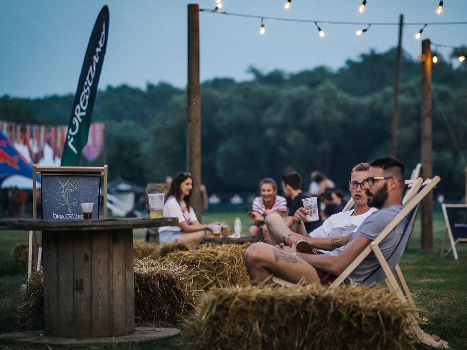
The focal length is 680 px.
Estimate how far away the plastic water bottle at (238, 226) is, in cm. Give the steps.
Edges: (237, 217), (238, 238)
True size: about 26.1 cm
Size in pixels = sqrt((238 - 237)^2 + (238 - 217)^2) = 21 px
Depth = focal length * true size / size in pixels = 680 * 26.1 / 21 = 845.1 cm
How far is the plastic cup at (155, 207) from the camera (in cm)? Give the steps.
Edges: (156, 193), (156, 218)
True size: about 21.9 cm
Size in pixels = 218 - 193 = 25 px
Depth = focal length * true size / size in pixels = 680 * 21.9 / 25 = 595.7 cm
